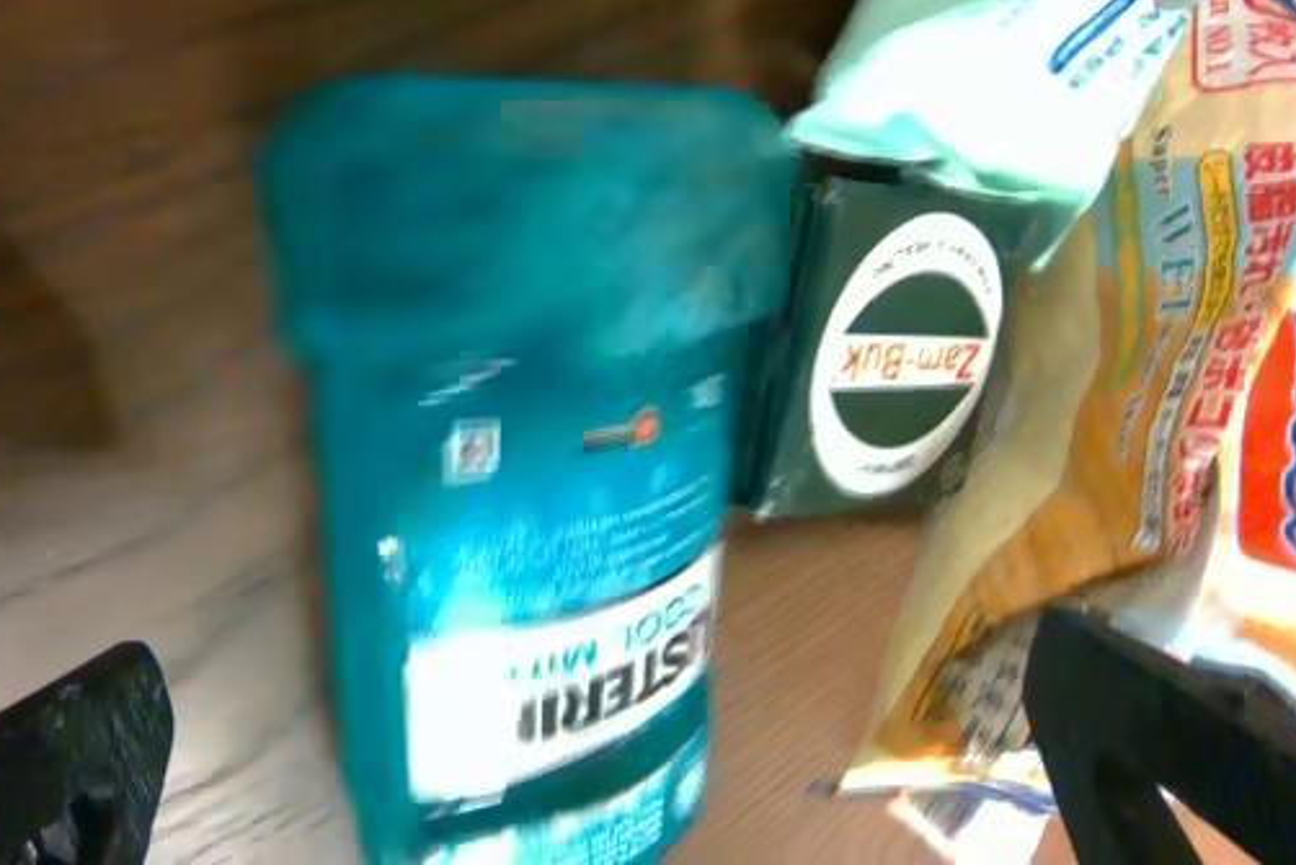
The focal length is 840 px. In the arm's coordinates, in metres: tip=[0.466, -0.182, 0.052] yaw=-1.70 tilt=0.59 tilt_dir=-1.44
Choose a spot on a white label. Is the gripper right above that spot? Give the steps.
White label: at (468, 453)
Going straight down, the gripper lands at: (471, 602)
Gap right in the image ≈ 0.000 m
Gap up in the image ≈ 0.021 m
Image right, in the arm's axes = (cos(yaw), sin(yaw)) = (cos(-1.70), sin(-1.70)) = (-0.129, -0.992)
Image up, in the arm's axes = (-sin(yaw), cos(yaw)) = (0.992, -0.129)
Move = gap right × image right + gap up × image up = 0.000 × (-0.129, -0.992) + 0.021 × (0.992, -0.129) = (0.021, -0.003) m
Goal = tip + move = (0.466, -0.182) + (0.021, -0.003) = (0.487, -0.185) m
Distance to move = √(0.021² + (-0.003)²) = 0.021 m
Lined up (within 0.02 m)? 0.021 ≥ 0.02, so no
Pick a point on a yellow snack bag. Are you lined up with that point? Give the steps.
Yellow snack bag: at (1204, 378)
Going straight down, the gripper lands at: (471, 602)
Gap right in the image ≈ 0.131 m
Gap up in the image ≈ 0.021 m
Image right, in the arm's axes = (cos(yaw), sin(yaw)) = (cos(-1.70), sin(-1.70)) = (-0.129, -0.992)
Image up, in the arm's axes = (-sin(yaw), cos(yaw)) = (0.992, -0.129)
Move = gap right × image right + gap up × image up = 0.131 × (-0.129, -0.992) + 0.021 × (0.992, -0.129) = (0.004, -0.133) m
Goal = tip + move = (0.466, -0.182) + (0.004, -0.133) = (0.470, -0.315) m
Distance to move = √(0.004² + (-0.133)²) = 0.133 m
Lined up (within 0.02 m)? 0.133 ≥ 0.02, so no
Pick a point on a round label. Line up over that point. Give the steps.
Round label: at (891, 347)
Going straight down, the gripper lands at: (471, 602)
Gap right in the image ≈ 0.093 m
Gap up in the image ≈ 0.024 m
Image right, in the arm's axes = (cos(yaw), sin(yaw)) = (cos(-1.70), sin(-1.70)) = (-0.129, -0.992)
Image up, in the arm's axes = (-sin(yaw), cos(yaw)) = (0.992, -0.129)
Move = gap right × image right + gap up × image up = 0.093 × (-0.129, -0.992) + 0.024 × (0.992, -0.129) = (0.012, -0.095) m
Goal = tip + move = (0.466, -0.182) + (0.012, -0.095) = (0.478, -0.277) m
Distance to move = √(0.012² + (-0.095)²) = 0.096 m
Lined up to begin with (within 0.02 m)? 0.096 ≥ 0.02, so no
